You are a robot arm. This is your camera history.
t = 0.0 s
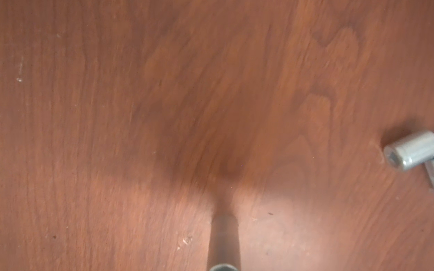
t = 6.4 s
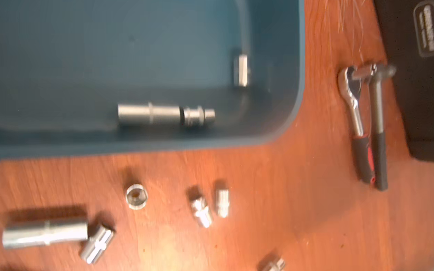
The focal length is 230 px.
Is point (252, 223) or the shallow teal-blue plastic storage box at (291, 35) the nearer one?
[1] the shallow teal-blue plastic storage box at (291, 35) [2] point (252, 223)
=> 1
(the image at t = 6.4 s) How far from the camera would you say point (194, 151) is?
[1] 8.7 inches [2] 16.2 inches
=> 1
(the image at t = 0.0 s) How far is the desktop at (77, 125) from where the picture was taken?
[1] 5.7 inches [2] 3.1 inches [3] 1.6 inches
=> 1
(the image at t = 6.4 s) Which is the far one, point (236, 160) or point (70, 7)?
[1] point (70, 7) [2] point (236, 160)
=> 2
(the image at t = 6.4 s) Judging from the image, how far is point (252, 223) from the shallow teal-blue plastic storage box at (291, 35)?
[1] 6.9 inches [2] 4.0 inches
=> 1
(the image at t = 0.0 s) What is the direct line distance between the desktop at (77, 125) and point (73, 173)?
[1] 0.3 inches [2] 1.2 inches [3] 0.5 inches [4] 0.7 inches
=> 2
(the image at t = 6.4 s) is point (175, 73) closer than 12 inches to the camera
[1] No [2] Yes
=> 2
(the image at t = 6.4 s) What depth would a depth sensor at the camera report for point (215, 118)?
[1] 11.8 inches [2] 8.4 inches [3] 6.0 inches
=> 2
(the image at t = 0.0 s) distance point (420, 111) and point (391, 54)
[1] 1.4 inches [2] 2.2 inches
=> 1
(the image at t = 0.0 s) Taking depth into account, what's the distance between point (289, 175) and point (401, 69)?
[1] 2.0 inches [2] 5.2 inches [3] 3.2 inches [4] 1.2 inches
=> 3
